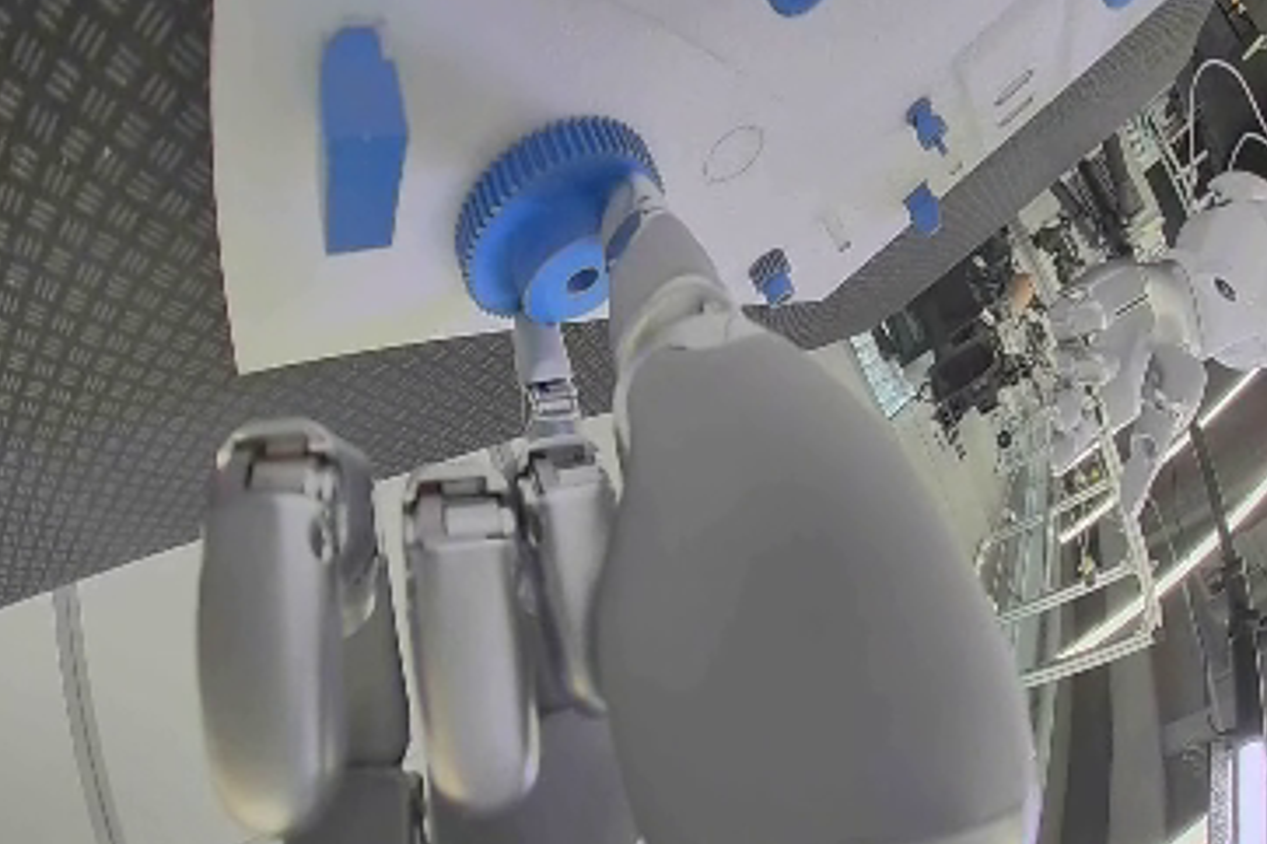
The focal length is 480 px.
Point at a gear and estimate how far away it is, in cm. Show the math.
Pixel: (561, 211)
Edges: (503, 316), (591, 117)
Span in pixels = √((591 - 503)² + (316 - 117)²) = 218 px
Actual span ≈ 5.2 cm
Distance from the camera = focal length × actual span / span in pixels = 480 × 5.2 / 218 = 11.4 cm
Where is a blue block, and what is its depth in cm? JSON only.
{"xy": [365, 138], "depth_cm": 5.5}
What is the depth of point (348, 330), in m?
0.13
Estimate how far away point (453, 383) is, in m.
0.21
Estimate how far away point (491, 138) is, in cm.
9.8
